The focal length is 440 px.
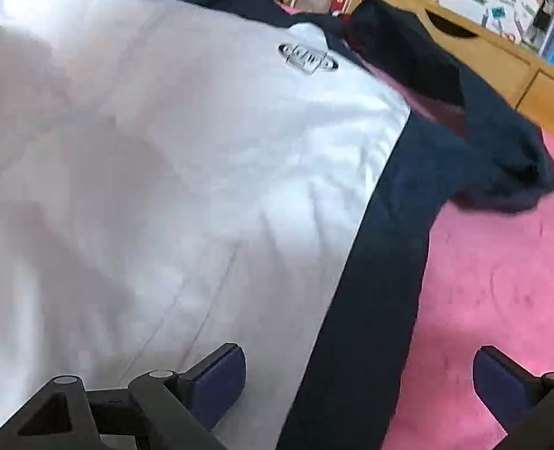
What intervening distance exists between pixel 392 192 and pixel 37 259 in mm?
193

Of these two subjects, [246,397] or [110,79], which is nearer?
[246,397]

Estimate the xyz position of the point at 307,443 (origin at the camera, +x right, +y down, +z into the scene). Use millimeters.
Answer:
(8, 75, 140)

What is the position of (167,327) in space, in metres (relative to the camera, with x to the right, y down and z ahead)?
(-0.043, 0.038, 0.163)

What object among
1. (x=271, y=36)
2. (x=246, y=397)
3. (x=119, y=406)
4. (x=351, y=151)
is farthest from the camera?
(x=271, y=36)

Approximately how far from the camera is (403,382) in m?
0.18

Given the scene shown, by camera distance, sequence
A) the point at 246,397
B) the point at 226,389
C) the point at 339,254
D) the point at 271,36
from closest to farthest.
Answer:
1. the point at 226,389
2. the point at 246,397
3. the point at 339,254
4. the point at 271,36

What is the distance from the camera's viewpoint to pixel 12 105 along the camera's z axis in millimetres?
227

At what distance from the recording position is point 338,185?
249 mm

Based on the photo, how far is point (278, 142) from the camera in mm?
269

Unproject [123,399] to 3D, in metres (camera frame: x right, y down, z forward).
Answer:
(-0.036, 0.038, 0.089)

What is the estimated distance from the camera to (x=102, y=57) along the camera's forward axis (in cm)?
28.8

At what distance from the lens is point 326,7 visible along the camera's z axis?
0.53 metres

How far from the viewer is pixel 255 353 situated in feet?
0.54

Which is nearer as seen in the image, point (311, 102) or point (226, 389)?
point (226, 389)

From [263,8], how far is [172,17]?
186mm

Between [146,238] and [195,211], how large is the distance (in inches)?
1.21

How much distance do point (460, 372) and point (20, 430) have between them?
0.19m

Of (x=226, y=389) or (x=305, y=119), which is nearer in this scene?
(x=226, y=389)

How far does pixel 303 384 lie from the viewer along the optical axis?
157 mm

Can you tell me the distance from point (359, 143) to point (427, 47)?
12.6 centimetres

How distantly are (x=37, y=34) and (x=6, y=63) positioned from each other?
0.05 meters

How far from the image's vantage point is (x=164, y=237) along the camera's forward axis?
0.642 ft
